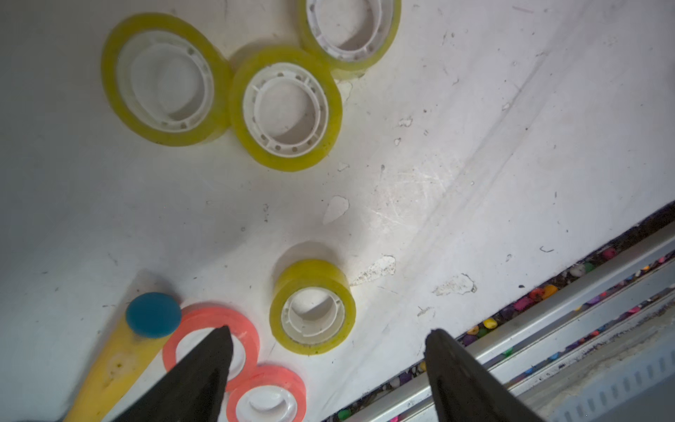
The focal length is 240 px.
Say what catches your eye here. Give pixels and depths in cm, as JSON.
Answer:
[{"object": "yellow-green tape roll", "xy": [312, 306], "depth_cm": 15.0}, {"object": "lone yellow-green roll", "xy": [313, 273], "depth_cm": 12.8}, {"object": "table", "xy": [475, 146], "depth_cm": 13.4}]

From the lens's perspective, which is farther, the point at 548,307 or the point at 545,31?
the point at 548,307

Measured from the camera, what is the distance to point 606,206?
15.5 cm

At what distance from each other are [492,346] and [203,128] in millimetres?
233

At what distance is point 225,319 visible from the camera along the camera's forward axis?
0.459 feet

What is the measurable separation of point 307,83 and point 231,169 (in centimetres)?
5.6

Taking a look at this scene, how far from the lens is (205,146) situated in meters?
0.119

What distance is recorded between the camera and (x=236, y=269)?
0.138 meters

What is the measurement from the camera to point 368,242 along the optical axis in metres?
0.143

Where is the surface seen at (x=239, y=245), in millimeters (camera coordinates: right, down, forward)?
(-52, 20, 134)

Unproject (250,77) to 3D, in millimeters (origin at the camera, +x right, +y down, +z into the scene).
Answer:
(-34, -50, 98)

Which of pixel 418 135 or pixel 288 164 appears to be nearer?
pixel 288 164

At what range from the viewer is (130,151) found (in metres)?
0.115

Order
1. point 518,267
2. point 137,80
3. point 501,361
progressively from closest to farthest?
point 137,80
point 518,267
point 501,361

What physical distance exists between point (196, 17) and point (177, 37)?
0.021 metres

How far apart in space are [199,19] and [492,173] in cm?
16.8

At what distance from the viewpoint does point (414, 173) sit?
0.134 meters

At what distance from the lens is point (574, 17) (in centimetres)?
12.2
